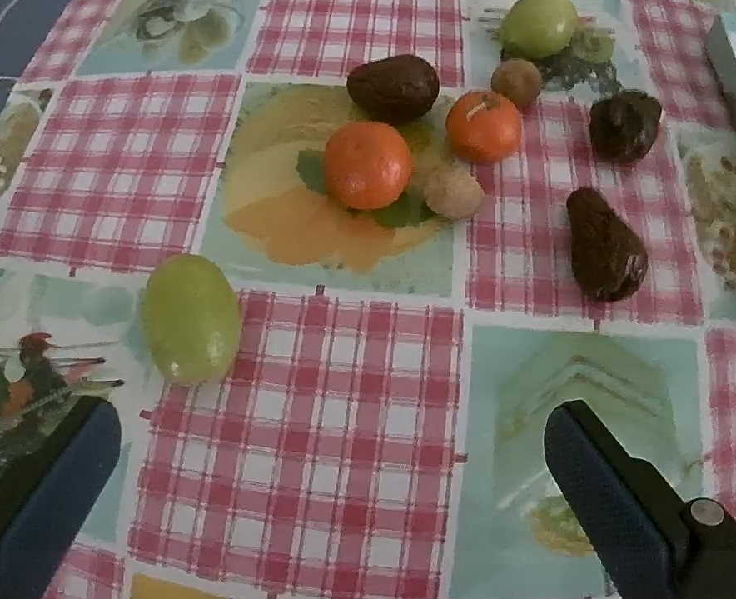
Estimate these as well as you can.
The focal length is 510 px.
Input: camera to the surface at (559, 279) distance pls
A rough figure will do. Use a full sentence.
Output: From where the picture was taken, the surface at (559, 279) is about 220 mm away.
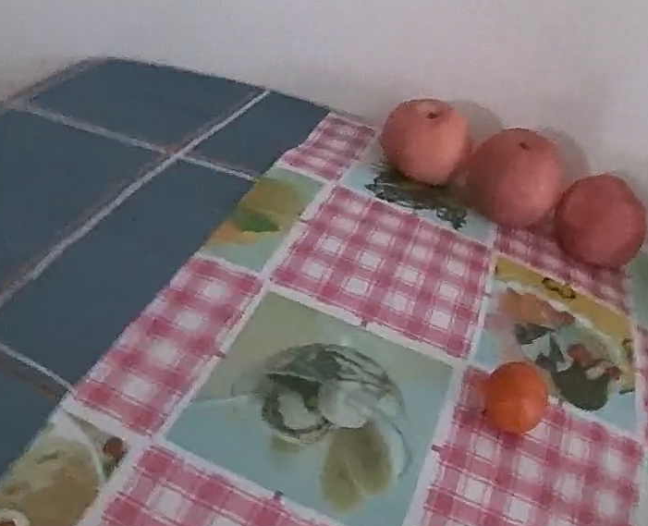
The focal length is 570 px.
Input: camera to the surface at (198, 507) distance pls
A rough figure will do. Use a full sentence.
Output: From where the picture was taken, the surface at (198, 507) is about 215 mm away.
